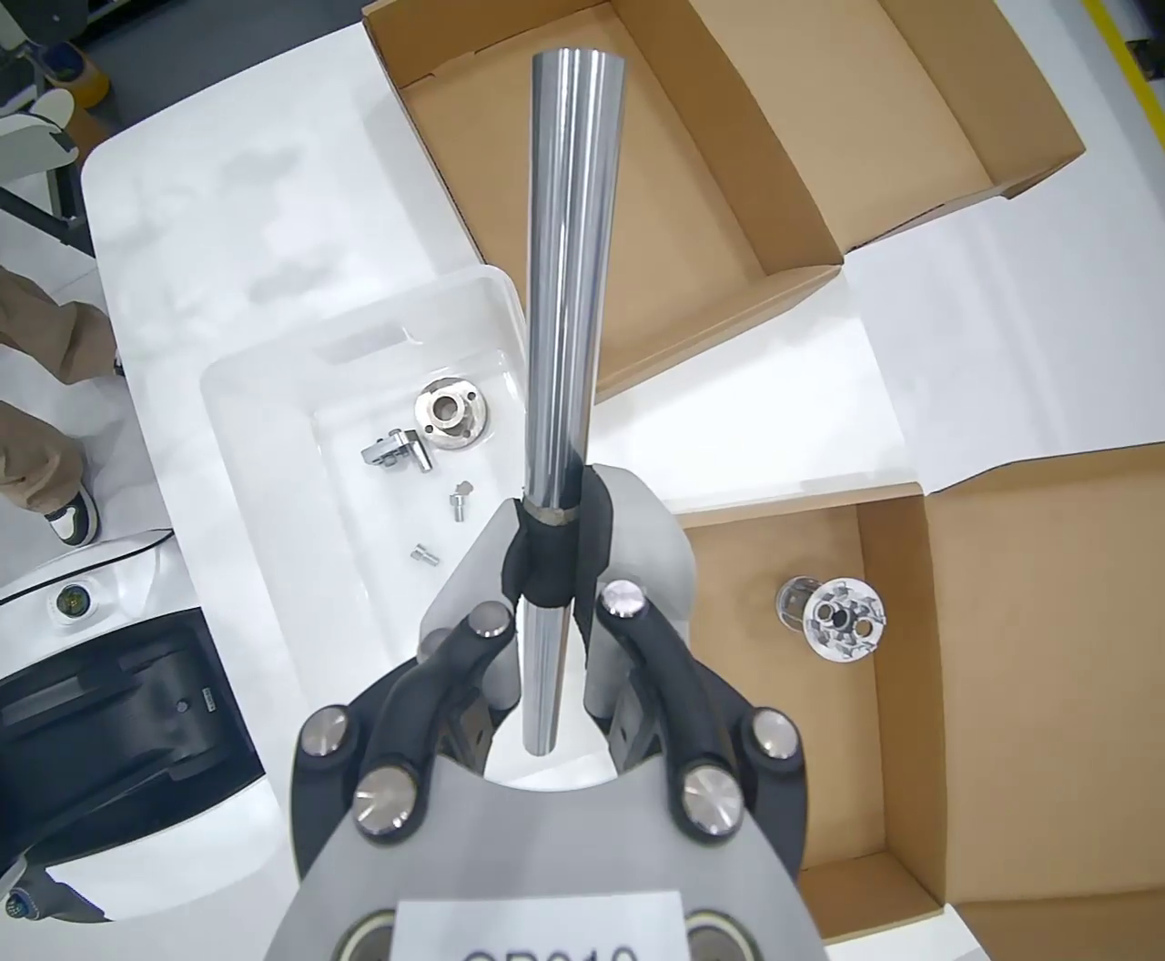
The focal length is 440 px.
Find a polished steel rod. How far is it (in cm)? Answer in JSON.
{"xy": [576, 91], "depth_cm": 7.3}
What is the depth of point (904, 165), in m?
0.317
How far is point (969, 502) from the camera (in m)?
0.275
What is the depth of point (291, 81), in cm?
35.1
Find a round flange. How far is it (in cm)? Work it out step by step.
Pixel: (450, 409)
Edges: (438, 380), (464, 446)
Size in the image = √((464 − 438)² + (446 − 380)²) = 71 px
Physical size ≈ 5.7 cm
Distance = focal length × physical size ÷ size in the image = 440 × 5.7 ÷ 71 = 35.3 cm
